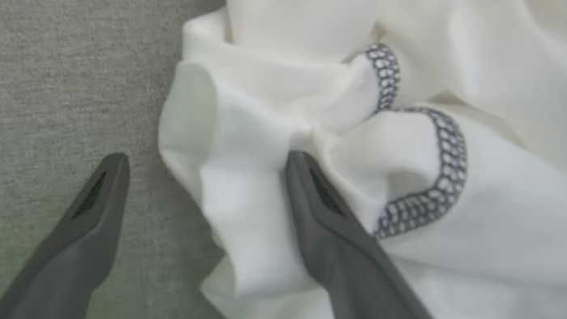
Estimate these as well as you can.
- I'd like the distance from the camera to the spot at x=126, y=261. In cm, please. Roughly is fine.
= 11
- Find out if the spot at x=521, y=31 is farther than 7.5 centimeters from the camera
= Yes.
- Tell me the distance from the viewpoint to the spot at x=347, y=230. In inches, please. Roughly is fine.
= 4
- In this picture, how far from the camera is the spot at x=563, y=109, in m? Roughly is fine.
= 0.13
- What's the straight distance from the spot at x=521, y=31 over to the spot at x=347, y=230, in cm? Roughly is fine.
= 8
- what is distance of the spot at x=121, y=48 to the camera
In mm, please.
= 116
